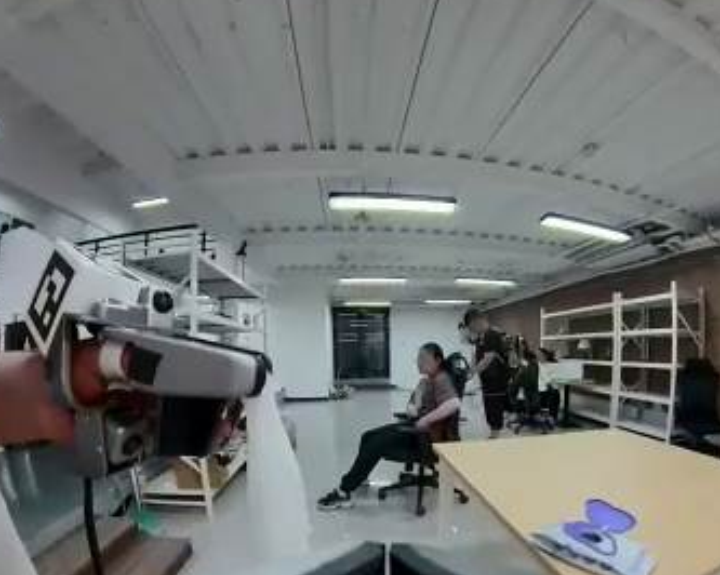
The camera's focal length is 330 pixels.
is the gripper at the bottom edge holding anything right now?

No, nothing is visible in the gripper.

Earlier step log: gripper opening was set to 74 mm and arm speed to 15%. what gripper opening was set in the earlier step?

The gripper opening was set to 74 mm.

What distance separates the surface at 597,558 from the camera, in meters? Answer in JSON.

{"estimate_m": 0.33}

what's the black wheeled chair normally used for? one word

Sitting

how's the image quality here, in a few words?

Soft, slightly blurry, wide-angle distortion

